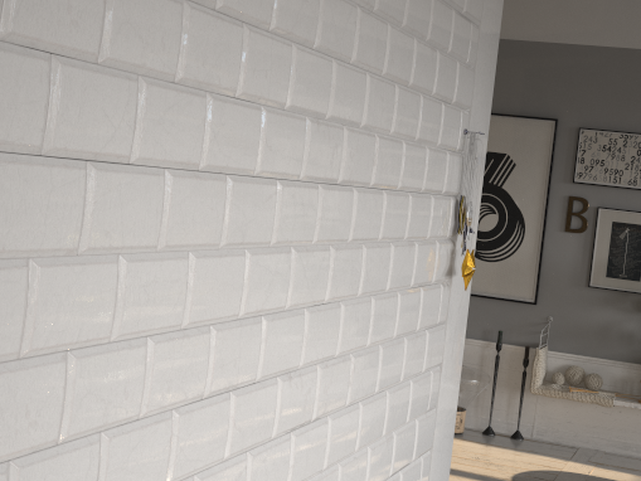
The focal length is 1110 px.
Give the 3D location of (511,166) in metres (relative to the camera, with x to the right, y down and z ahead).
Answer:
(1.27, -0.49, 7.33)

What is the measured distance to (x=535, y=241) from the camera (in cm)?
727

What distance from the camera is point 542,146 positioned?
23.8 ft

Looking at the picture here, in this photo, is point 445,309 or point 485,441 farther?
point 485,441

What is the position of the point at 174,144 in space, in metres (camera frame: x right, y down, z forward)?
(-0.20, -0.14, 1.61)

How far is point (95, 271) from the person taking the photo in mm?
1463

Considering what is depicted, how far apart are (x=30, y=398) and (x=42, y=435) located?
0.06 metres

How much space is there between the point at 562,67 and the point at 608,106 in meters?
0.41

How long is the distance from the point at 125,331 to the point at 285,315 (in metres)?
0.55

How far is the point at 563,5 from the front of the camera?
7206 mm

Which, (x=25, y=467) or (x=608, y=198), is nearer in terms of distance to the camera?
(x=25, y=467)

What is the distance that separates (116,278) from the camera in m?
1.51

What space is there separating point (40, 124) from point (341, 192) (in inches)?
38.9

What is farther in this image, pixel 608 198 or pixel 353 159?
pixel 608 198

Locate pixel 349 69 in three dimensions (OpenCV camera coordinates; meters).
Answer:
(0.06, -0.34, 2.20)

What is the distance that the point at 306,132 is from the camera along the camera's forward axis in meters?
2.05

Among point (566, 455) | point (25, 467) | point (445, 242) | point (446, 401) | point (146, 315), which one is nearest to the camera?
point (25, 467)

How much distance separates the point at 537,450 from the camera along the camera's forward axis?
6.98 meters

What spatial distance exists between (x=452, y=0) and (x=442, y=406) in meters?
1.16

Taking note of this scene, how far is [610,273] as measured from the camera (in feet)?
23.3

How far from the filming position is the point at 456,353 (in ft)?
10.7

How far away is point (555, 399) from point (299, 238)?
5.53m

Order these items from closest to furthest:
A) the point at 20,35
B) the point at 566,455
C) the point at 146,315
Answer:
1. the point at 20,35
2. the point at 146,315
3. the point at 566,455
